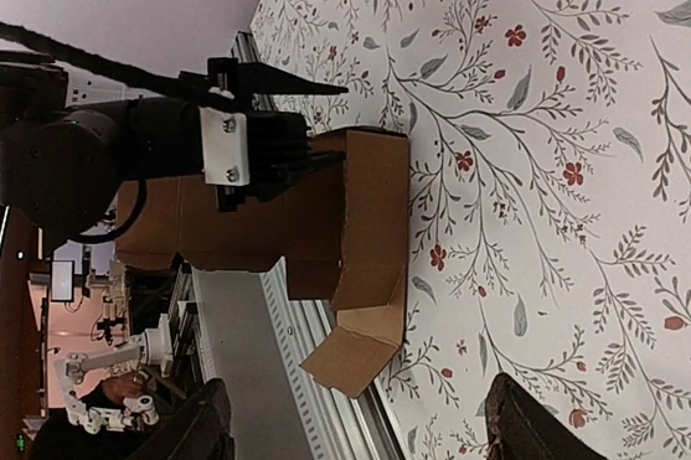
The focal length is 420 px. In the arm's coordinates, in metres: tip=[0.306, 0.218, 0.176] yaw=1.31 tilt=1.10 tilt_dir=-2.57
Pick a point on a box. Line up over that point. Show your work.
Box: pixel (364, 277)
Spot straight below the gripper: (621, 314)
Error right in the picture ≈ -0.184 m
Error up in the picture ≈ 0.029 m
Picture right, in the arm's axes = (cos(yaw), sin(yaw)) = (cos(1.31), sin(1.31)) = (0.258, 0.966)
Picture up, in the arm's axes = (-sin(yaw), cos(yaw)) = (-0.966, 0.258)
Move = error right * picture right + error up * picture up = -0.184 * (0.258, 0.966) + 0.029 * (-0.966, 0.258) = (-0.075, -0.170) m
Target = tip + move = (0.306, 0.218) + (-0.075, -0.170) = (0.231, 0.048) m
Distance to move = sqrt((-0.075)^2 + (-0.170)^2) = 0.186 m
Lined up to begin with (within 0.02 m)? 0.186 >= 0.02, so no
